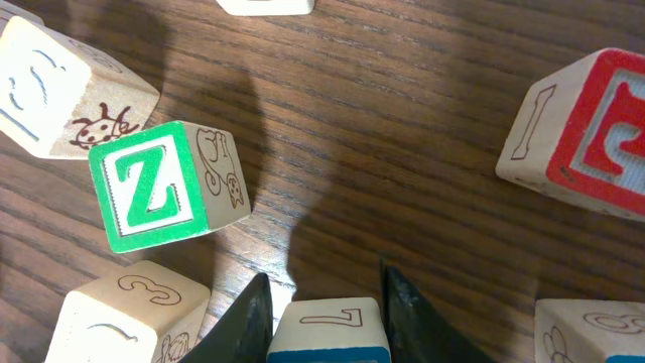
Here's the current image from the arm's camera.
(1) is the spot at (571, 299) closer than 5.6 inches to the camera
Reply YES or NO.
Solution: YES.
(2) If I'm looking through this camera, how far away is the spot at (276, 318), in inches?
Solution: 4.4
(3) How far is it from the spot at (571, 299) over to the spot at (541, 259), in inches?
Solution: 0.5
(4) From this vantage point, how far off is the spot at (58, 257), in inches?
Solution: 4.9
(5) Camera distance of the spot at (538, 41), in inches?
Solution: 3.8
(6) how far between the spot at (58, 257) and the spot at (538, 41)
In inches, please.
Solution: 7.2
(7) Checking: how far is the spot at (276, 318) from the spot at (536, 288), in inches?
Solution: 3.2
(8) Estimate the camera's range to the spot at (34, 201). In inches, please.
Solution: 4.9
